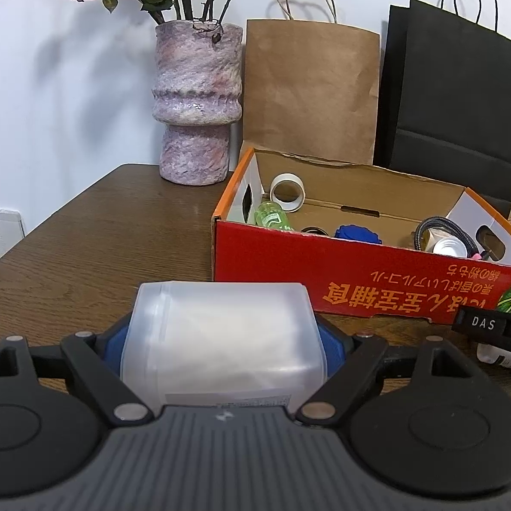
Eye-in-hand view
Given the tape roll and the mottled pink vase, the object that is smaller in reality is the tape roll.
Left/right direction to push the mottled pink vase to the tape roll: right.
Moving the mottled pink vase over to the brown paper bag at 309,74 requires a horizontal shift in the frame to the right.
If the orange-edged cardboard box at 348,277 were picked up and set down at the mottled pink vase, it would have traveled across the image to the left.
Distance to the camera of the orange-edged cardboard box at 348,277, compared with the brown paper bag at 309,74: closer.
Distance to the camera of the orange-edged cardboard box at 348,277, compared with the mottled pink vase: closer.
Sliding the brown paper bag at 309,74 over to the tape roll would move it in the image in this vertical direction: down.
